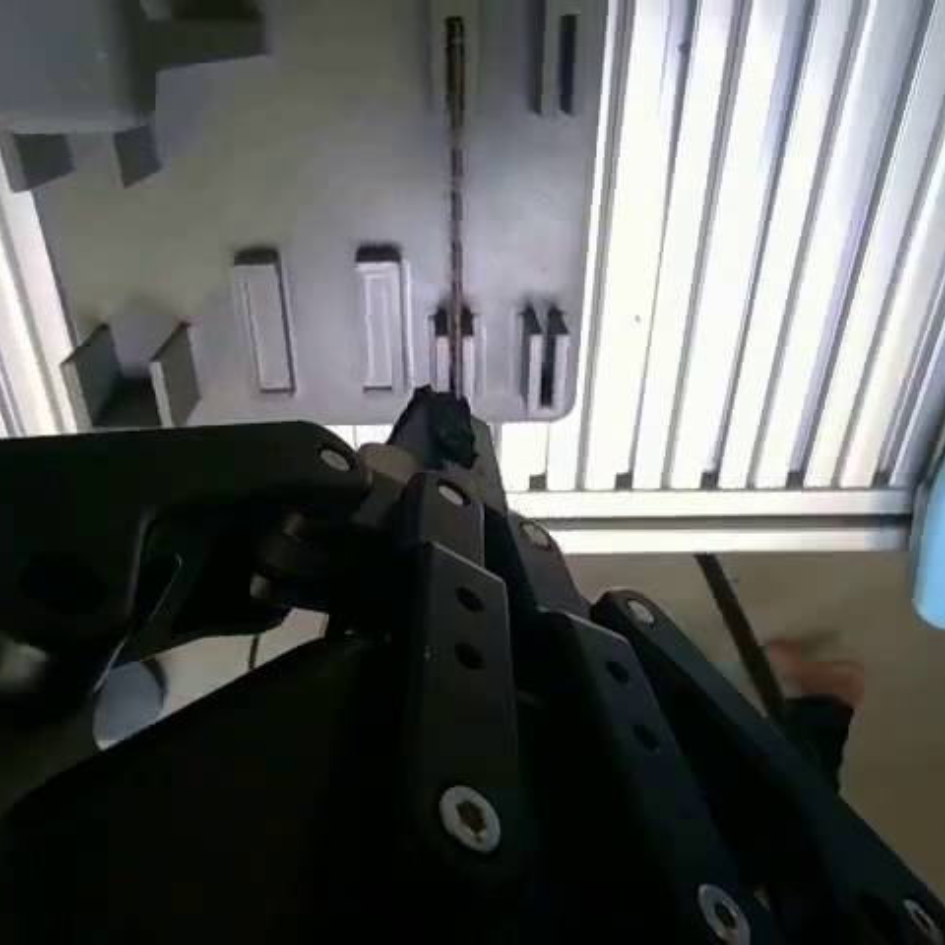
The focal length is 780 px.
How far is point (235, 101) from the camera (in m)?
0.274
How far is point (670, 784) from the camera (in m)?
0.076
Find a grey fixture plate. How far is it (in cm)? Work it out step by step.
Location: (302, 152)
Edges: (40, 211), (587, 211)
Apparent span = 587 - 40 = 547 px
Physical span: about 20.8 cm
Depth = focal length * physical span / apparent span = 780 * 20.8 / 547 = 29.7 cm
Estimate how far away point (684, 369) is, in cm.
33.4
